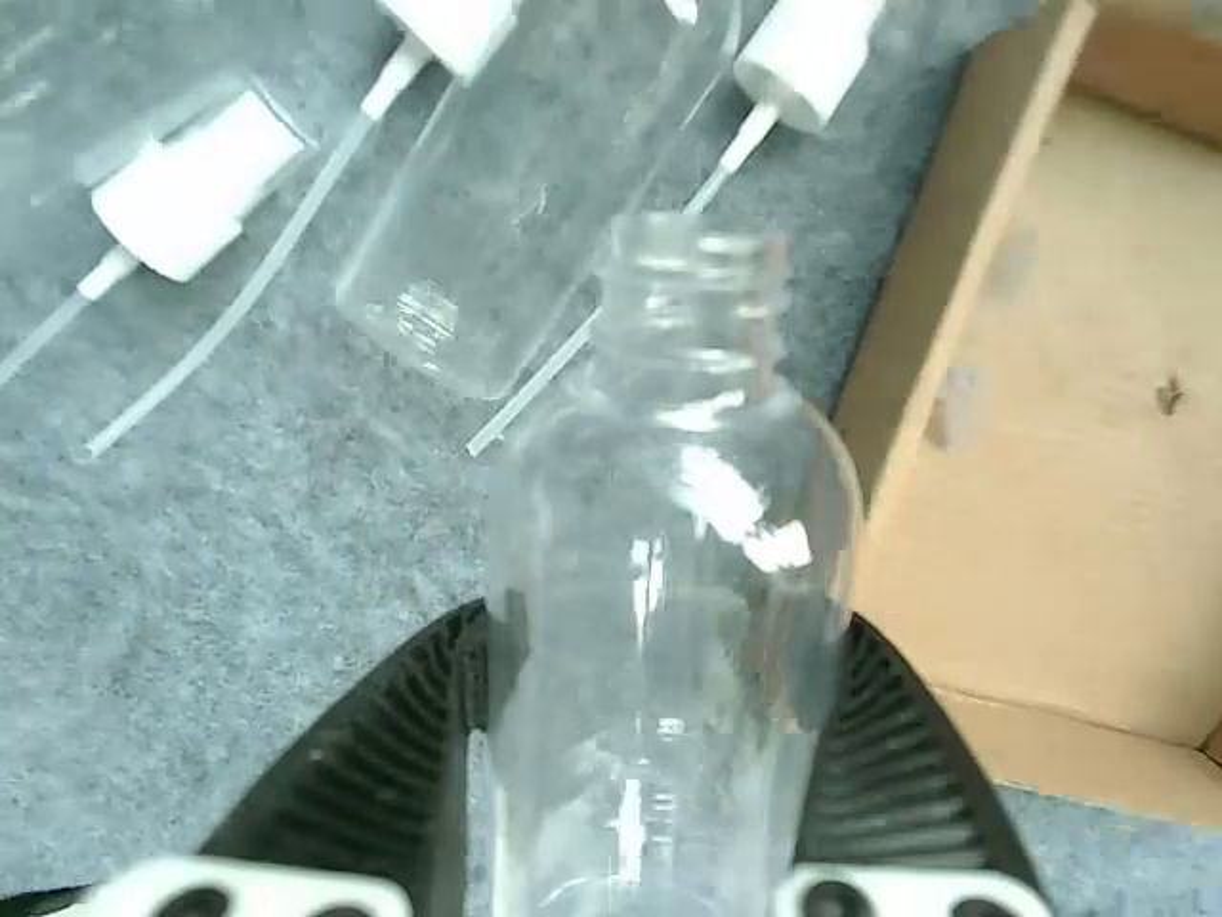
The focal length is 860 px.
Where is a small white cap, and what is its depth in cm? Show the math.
Location: (176, 205)
Edges: (127, 248), (277, 115)
Span in the image = √((277 − 127)² + (248 − 115)²) = 200 px
Actual span ≈ 4.0 cm
Depth = focal length × actual span / span in the image = 860 × 4.0 / 200 = 17.2 cm
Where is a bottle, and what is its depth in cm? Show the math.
Location: (506, 195)
Edges: (445, 96), (617, 213)
Span in the image = √((617 − 445)² + (213 − 96)²) = 208 px
Actual span ≈ 4.5 cm
Depth = focal length × actual span / span in the image = 860 × 4.5 / 208 = 18.6 cm
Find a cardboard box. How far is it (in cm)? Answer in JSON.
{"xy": [1041, 568], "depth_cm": 23.0}
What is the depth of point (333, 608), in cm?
21.7
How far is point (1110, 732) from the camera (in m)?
0.245
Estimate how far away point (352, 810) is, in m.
0.084
